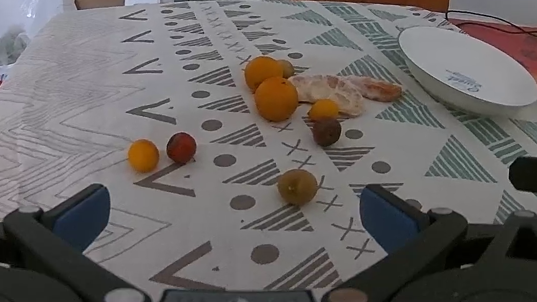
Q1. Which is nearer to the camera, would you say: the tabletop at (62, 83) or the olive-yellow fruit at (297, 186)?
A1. The olive-yellow fruit is closer to the camera.

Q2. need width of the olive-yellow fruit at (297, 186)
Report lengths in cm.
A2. Around 2.9 centimetres across.

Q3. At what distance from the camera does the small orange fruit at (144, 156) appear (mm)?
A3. It's 280 millimetres away.

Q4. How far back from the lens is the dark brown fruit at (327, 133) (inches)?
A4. 12.6 inches from the camera.

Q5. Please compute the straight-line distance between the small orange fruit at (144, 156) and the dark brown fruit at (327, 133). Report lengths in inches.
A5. My estimate is 6.0 inches.

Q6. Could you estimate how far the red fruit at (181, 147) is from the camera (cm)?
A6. 29.2 centimetres or so.

